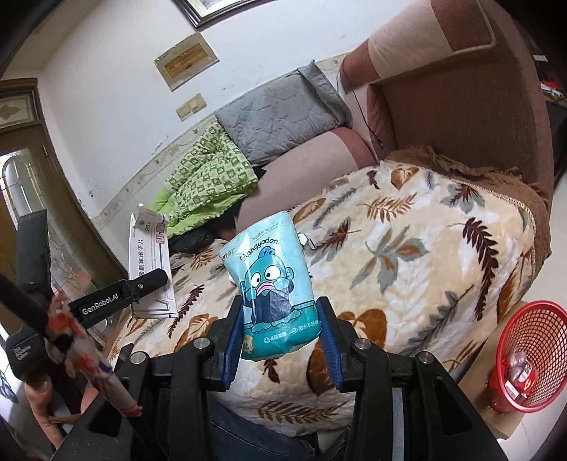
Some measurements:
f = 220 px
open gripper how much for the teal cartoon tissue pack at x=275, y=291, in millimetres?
The teal cartoon tissue pack at x=275, y=291: about 37 millimetres.
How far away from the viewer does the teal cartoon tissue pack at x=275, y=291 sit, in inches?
The teal cartoon tissue pack at x=275, y=291 sits about 4 inches away.
